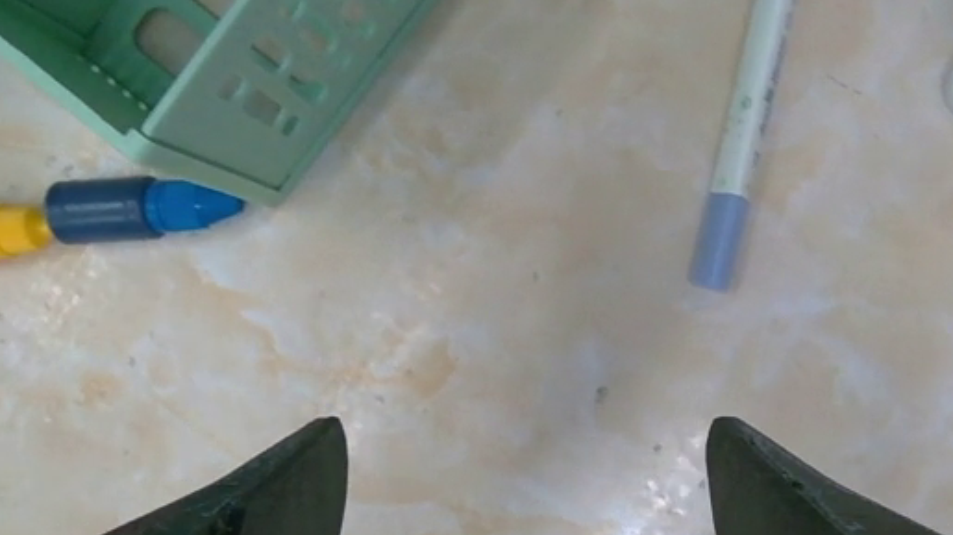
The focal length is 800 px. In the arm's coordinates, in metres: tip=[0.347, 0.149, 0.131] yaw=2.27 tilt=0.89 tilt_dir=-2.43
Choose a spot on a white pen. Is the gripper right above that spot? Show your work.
White pen: pixel (724, 221)
Going straight down, the gripper lands at: (538, 394)
Gap right in the image ~ 0.059 m
Gap up in the image ~ 0.056 m
Image right, in the arm's axes = (cos(yaw), sin(yaw)) = (cos(2.27), sin(2.27)) = (-0.644, 0.765)
Image up, in the arm's axes = (-sin(yaw), cos(yaw)) = (-0.765, -0.644)
Move = gap right * image right + gap up * image up = 0.059 * (-0.644, 0.765) + 0.056 * (-0.765, -0.644) = (-0.081, 0.009) m
New position = tip + move = (0.347, 0.149) + (-0.081, 0.009) = (0.266, 0.158) m
Distance to move = sqrt((-0.081)**2 + 0.009**2) = 0.081 m
Lined up (within 0.02 m)? 0.081 >= 0.02, so no
